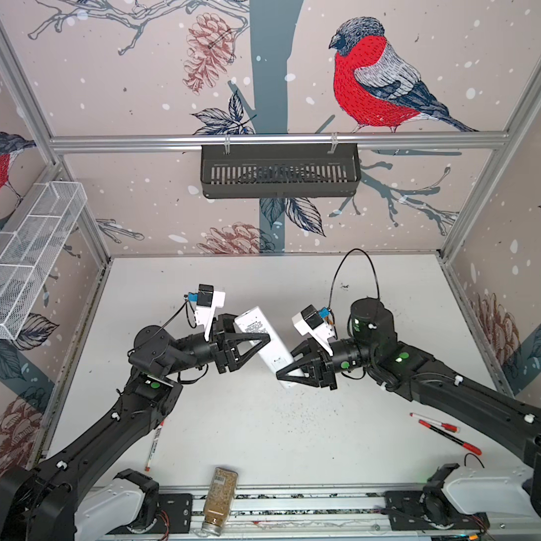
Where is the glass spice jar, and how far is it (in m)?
(221, 491), 0.734 m
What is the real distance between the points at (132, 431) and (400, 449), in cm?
61.6
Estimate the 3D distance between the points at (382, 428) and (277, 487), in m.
0.28
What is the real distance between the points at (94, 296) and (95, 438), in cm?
81.5
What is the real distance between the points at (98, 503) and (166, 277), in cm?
75.3
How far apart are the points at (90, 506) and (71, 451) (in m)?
0.12
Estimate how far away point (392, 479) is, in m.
0.80
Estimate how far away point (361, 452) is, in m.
0.82
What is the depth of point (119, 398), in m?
0.58
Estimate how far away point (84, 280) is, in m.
1.22
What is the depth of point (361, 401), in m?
0.90
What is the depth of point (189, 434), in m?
0.86
